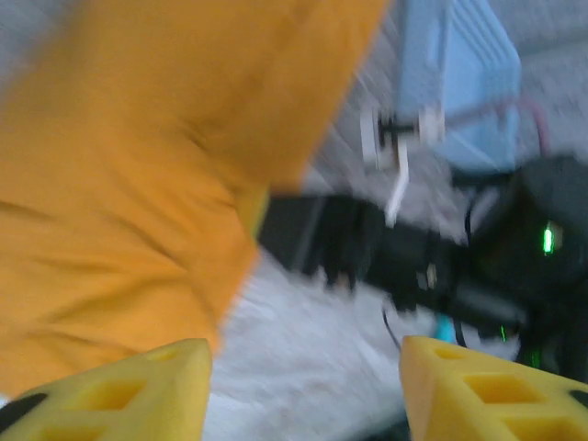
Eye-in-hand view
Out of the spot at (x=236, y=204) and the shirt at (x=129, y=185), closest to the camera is the shirt at (x=129, y=185).
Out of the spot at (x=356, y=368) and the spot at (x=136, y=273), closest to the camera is the spot at (x=136, y=273).
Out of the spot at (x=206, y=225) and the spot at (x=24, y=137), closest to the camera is the spot at (x=24, y=137).
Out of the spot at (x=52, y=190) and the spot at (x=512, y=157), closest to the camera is the spot at (x=52, y=190).
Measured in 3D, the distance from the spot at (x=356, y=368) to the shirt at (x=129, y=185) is 0.40 m.
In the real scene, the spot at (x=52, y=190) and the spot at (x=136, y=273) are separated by 0.08 m, point to point.
